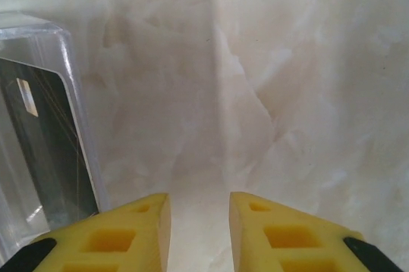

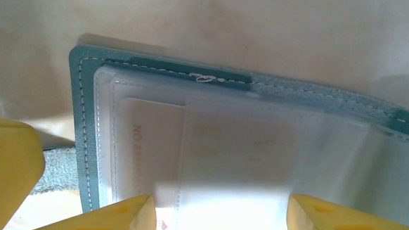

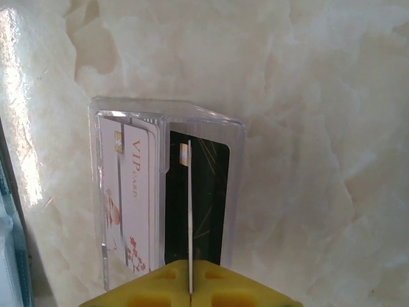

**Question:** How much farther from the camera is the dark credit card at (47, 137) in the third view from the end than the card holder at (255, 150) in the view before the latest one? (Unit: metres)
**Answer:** 0.030 meters

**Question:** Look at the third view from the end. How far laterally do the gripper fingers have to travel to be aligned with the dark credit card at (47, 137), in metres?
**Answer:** 0.062 meters left

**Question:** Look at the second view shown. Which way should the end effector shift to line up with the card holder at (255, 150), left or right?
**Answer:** right

